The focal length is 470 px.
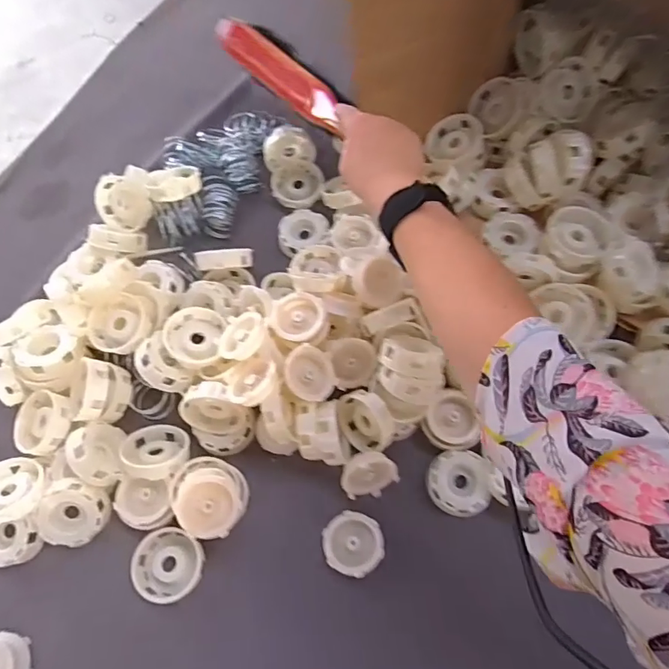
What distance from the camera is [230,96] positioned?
66.0 cm

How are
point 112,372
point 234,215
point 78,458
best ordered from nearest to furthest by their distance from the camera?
point 78,458, point 112,372, point 234,215

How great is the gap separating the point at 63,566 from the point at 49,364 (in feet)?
0.648

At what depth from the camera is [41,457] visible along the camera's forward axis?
454 millimetres

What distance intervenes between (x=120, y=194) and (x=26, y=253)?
0.157 m

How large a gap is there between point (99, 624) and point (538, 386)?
491 millimetres

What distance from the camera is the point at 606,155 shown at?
0.461 meters

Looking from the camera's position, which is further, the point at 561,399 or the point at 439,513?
the point at 439,513

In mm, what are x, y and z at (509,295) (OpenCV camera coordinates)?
(105, -23, 284)

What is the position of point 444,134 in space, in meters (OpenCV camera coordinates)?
(0.122, -0.220, 0.533)

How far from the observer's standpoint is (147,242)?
560mm

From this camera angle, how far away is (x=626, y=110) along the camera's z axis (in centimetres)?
46.5

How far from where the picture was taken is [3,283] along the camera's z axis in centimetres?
58.7

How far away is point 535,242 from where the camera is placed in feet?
1.532

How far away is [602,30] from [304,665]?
69.7 centimetres

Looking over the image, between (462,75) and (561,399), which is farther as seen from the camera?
(462,75)

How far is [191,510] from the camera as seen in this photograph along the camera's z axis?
0.408 metres

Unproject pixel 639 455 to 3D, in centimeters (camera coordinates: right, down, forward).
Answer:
(14.0, 5.6, 21.1)

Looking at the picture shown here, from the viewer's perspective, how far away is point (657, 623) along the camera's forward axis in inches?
7.18

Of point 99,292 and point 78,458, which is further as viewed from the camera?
point 99,292

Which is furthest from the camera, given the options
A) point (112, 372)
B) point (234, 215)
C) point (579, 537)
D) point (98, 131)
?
point (98, 131)

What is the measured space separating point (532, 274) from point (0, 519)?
53.6 cm

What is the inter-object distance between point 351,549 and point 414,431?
4.98 inches
